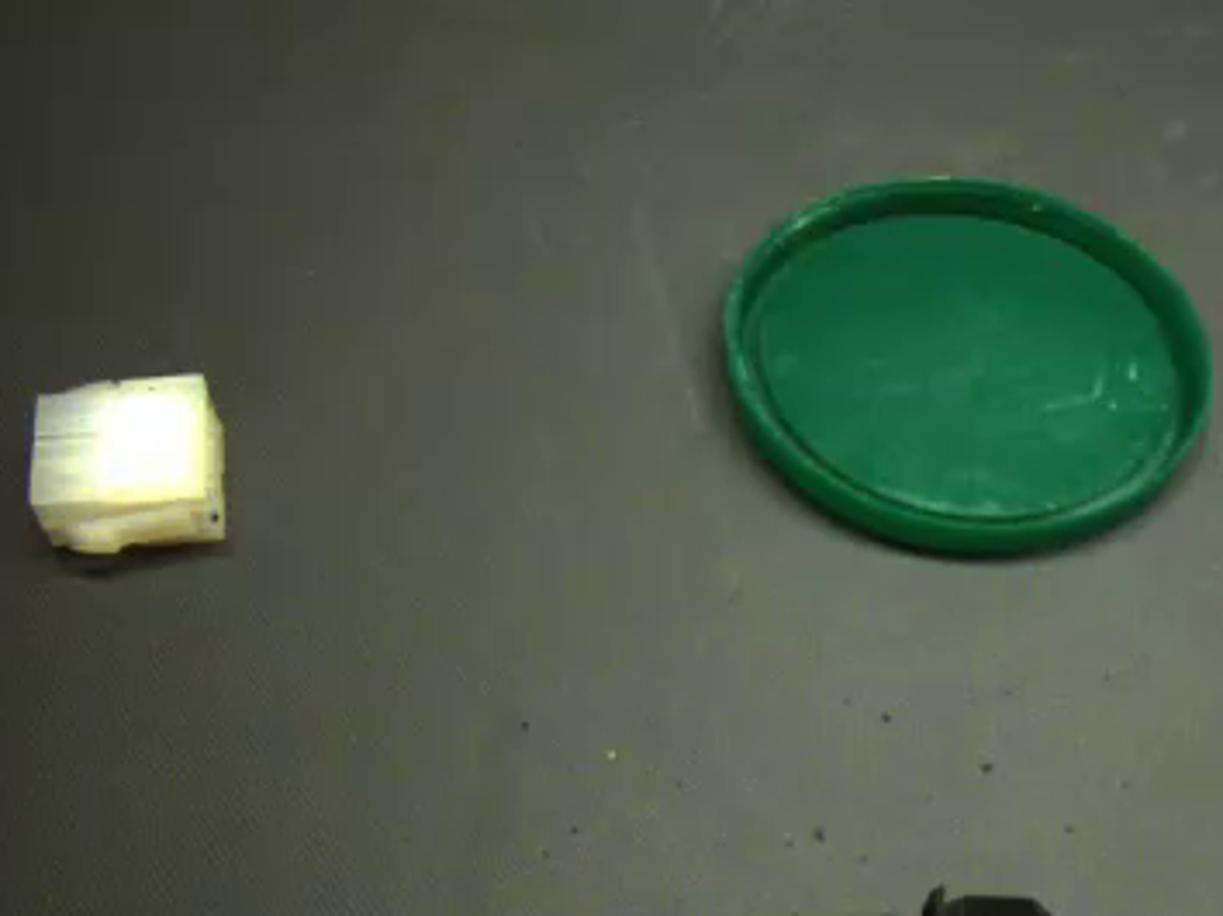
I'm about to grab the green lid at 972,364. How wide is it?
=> 97 millimeters
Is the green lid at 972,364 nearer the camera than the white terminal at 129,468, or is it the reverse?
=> the white terminal
